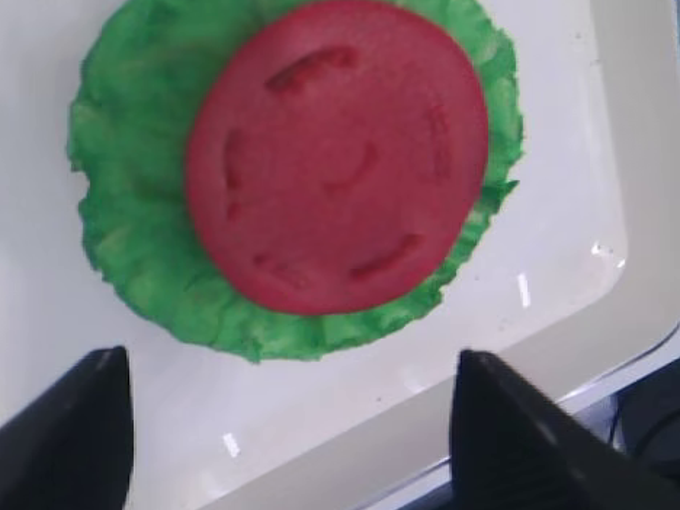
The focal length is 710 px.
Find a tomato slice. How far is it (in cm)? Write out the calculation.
Position in the image: (337, 144)
Opposite edges: (262, 305), (409, 12)
Apparent size = sqrt((409 - 262)^2 + (305 - 12)^2) = 328 px
True size ≈ 8.3 cm
Depth = focal length * true size / apparent size = 710 * 8.3 / 328 = 18.0 cm
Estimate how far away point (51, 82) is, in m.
0.180
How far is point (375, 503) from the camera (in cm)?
22.9
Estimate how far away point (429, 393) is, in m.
0.249
